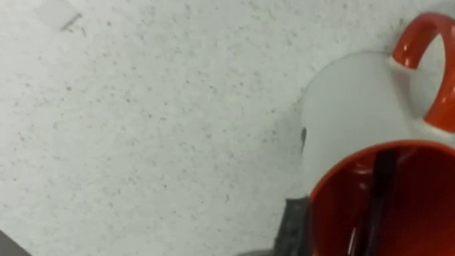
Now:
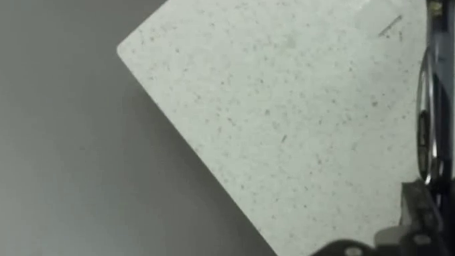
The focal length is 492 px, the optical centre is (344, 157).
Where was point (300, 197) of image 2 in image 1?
[8, 171]
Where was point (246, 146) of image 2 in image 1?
out of view
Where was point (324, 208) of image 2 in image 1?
[35, 180]
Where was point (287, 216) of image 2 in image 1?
out of view
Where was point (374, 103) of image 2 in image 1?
[69, 88]
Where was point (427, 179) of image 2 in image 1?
moved
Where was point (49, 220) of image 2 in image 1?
out of view
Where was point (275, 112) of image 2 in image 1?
out of view
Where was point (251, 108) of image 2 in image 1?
out of view
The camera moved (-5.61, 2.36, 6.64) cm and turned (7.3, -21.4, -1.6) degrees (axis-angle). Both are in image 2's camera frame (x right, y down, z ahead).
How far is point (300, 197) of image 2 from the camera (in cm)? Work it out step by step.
Same point in image 1: (8, 171)
Lens distortion: small
With the camera's turn undone = (8, 171) rotated by (-7.3, 21.4, 1.6) degrees = (228, 222)
Shift in x = 228 − 300 = -72 px
Pixels from centre = 228 − 344 = -116 px
Depth = (focal length × move right − pixels from centre × move ahead) ÷ shift = (492 × (-5.61) − (-116) × 6.64) ÷ (-72) = (-2760.12 − (-770.24)) ÷ (-72) = -1989.88 ÷ (-72) = 27.6 cm
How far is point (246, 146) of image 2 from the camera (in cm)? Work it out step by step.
Same point in image 1: out of view, so can't triangulate
Estimated depth ≈ 27.1 cm
